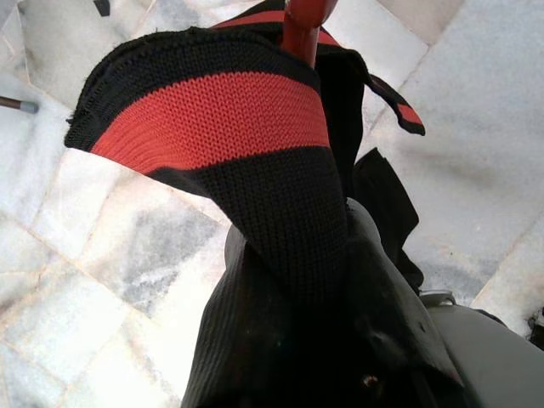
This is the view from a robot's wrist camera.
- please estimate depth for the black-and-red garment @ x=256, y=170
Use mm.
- ~56 mm.
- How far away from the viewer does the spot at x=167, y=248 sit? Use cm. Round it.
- ~71 cm.
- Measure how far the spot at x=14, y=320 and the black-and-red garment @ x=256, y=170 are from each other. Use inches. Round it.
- ~38 in.
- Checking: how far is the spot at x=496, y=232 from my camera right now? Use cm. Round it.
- ~60 cm.
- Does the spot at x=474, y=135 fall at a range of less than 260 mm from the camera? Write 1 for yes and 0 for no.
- 0
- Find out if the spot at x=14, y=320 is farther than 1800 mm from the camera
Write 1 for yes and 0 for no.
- 0
